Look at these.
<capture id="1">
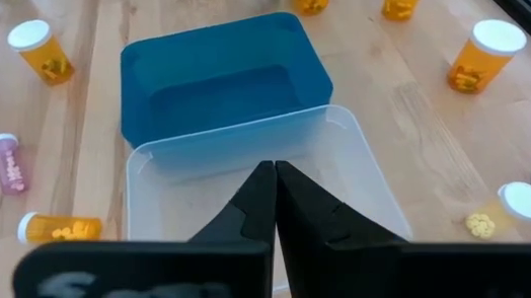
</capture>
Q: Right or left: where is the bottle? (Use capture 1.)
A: Left.
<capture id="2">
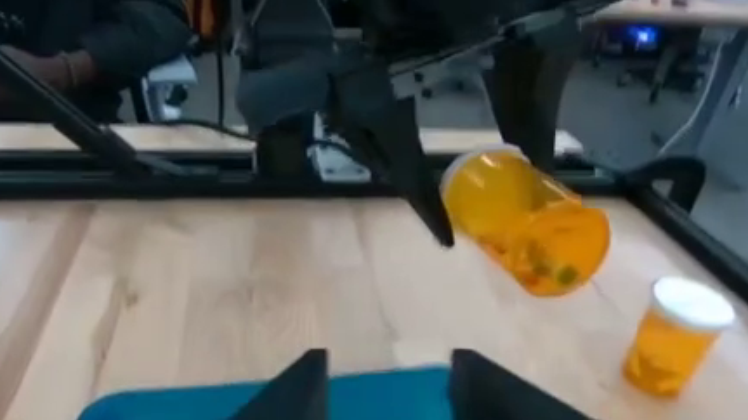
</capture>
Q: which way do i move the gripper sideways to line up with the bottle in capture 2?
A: Right.
